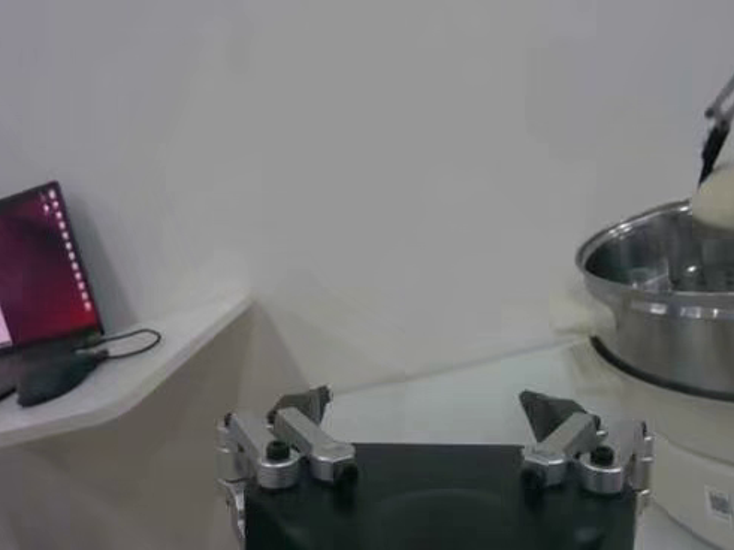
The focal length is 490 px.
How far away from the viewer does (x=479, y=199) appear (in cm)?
70.9

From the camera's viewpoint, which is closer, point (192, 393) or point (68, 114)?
point (68, 114)

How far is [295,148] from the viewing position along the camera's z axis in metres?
0.740

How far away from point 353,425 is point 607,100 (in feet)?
1.897

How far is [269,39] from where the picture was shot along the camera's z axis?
2.325 feet

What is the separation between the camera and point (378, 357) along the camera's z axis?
2.638 feet

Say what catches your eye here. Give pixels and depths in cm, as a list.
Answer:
- laptop (2, 293): 84.7 cm

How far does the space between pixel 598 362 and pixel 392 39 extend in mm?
511

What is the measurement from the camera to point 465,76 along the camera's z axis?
67.0 centimetres

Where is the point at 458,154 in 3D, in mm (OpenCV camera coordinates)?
(132, -172, 698)

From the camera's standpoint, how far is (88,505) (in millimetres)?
1003

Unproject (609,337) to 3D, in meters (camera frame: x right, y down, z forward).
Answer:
(0.190, 0.049, 0.369)

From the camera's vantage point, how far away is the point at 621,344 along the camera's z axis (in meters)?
0.358

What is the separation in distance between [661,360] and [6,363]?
0.946 metres

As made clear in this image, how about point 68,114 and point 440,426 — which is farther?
point 68,114

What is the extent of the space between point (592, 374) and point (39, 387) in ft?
1.905

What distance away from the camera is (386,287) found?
77.1 cm

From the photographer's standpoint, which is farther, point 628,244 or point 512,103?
point 512,103
